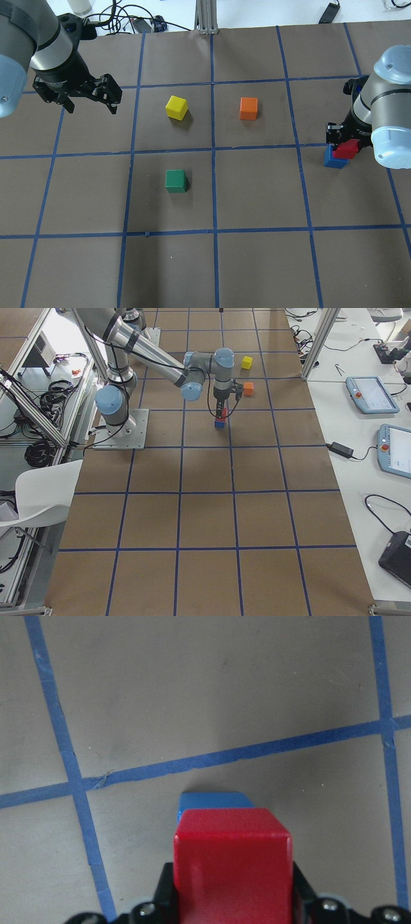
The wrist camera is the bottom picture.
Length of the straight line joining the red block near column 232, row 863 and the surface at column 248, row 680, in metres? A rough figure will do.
0.14 m

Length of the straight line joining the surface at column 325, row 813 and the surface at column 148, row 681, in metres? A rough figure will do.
0.16 m

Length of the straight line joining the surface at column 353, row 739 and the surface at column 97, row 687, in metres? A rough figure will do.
0.19 m

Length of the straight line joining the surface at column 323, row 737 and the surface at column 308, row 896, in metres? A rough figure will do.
0.14 m

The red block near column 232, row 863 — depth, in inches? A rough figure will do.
5 in

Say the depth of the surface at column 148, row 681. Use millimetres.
210 mm

